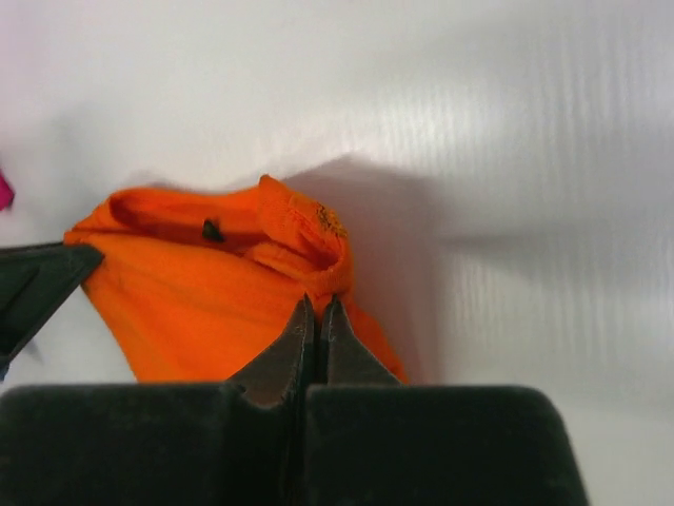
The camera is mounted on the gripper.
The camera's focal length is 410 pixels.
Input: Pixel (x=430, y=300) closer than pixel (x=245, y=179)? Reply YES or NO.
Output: YES
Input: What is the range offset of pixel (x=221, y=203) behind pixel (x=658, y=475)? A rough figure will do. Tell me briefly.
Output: Pixel (x=221, y=203) sits 6 centimeters further back.
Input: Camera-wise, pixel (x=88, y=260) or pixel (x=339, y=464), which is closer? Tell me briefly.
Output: I'd say pixel (x=339, y=464).
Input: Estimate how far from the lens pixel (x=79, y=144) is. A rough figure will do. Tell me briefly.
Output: Close to 28 centimeters.
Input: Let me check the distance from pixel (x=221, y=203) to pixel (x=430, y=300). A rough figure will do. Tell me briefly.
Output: Somewhere around 12 centimeters.
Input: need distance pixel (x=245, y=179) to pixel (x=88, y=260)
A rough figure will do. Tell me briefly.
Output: Looks like 13 centimeters.
